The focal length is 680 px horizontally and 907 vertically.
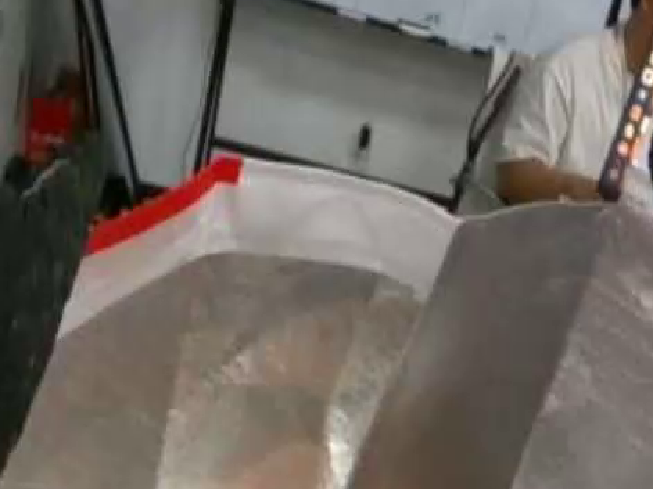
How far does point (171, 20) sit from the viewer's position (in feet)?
9.09

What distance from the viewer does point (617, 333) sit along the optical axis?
0.964ft

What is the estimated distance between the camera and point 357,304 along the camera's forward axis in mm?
315

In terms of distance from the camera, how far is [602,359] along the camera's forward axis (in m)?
0.30

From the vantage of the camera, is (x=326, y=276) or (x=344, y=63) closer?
(x=326, y=276)

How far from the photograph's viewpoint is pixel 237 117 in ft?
9.54

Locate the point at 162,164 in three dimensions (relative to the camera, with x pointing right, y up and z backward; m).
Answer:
(-0.712, 0.270, -2.964)

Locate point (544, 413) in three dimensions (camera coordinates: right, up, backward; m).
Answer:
(0.098, -0.056, -0.310)

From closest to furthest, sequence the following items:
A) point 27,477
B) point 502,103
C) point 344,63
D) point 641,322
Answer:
point 27,477 → point 641,322 → point 502,103 → point 344,63

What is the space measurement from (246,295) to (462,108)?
2912 millimetres

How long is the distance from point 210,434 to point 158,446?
0.097 ft

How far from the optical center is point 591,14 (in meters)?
2.90

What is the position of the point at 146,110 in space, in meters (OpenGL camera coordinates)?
(-0.767, 0.436, -2.879)

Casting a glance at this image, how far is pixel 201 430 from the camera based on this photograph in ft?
0.99

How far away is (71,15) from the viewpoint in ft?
8.97

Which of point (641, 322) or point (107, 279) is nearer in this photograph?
point (107, 279)

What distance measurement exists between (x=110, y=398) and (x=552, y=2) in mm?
2918

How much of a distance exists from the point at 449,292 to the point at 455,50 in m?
2.62

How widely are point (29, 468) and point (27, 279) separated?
0.468 ft

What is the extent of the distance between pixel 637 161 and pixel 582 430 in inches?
39.82

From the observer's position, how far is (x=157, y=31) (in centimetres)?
277.9

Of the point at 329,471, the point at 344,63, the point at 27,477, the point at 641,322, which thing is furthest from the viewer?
the point at 344,63
